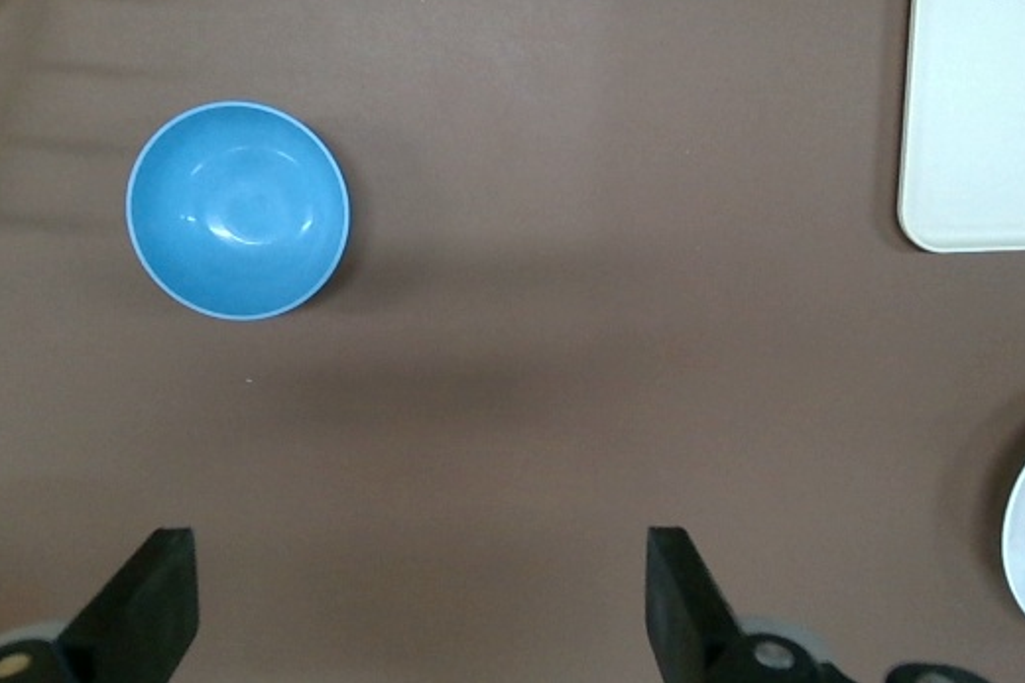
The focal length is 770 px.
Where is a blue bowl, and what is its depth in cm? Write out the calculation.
Pixel: (237, 197)
Opposite edges: (126, 210), (349, 210)
Size in the image = 349 - 126 = 223 px
Actual size ≈ 13.5 cm
Depth = focal length × actual size / size in the image = 770 × 13.5 / 223 = 46.6 cm
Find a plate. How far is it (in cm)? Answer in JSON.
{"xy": [998, 158], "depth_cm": 54.1}
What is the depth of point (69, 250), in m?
0.51
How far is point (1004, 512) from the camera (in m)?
0.59
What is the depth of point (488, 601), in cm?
57.1
